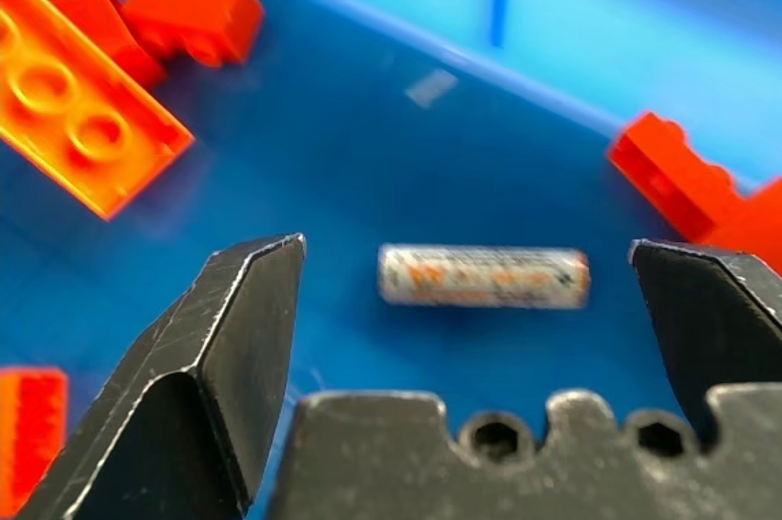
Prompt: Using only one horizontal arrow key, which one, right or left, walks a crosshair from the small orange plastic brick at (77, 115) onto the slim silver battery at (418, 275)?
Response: right

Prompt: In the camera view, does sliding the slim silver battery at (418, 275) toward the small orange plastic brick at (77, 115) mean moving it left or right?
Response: left

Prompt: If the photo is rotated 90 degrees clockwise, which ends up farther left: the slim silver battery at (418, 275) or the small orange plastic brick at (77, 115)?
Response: the slim silver battery

